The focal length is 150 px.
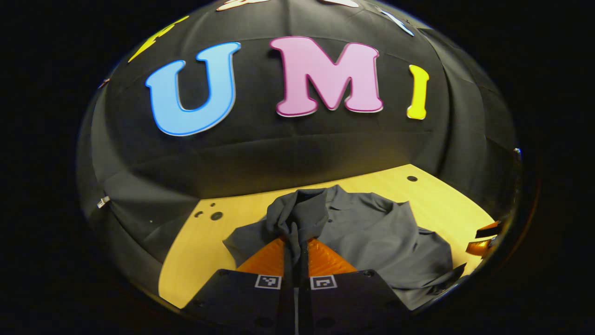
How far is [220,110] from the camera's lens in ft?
1.128

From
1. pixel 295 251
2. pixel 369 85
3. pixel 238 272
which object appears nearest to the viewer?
pixel 238 272

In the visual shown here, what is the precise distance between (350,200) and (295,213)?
0.379 metres

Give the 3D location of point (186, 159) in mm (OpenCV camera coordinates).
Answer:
(-386, -46, 418)

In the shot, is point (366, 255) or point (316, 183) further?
point (316, 183)

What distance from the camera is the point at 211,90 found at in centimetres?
30.5

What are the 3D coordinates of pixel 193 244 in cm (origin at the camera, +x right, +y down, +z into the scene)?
(-33.1, 26.8, 33.7)

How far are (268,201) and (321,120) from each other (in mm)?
372

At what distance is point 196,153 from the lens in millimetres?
416

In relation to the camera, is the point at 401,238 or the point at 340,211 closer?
the point at 401,238

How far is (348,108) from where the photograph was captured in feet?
1.321

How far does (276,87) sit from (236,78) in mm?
118

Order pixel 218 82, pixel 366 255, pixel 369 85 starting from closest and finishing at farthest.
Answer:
pixel 366 255 → pixel 218 82 → pixel 369 85

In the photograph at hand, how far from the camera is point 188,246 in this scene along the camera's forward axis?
32.6 centimetres

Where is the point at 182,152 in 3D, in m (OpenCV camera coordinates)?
(-0.387, -0.074, 0.396)

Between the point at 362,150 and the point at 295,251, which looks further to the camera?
the point at 362,150

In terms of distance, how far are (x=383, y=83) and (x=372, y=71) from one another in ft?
0.203

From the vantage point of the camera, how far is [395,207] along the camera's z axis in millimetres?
362

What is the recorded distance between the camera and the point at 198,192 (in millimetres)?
538

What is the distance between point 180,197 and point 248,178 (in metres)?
0.364

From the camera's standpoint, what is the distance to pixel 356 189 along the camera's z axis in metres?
0.543

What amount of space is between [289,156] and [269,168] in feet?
0.285

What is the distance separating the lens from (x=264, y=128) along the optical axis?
414 millimetres
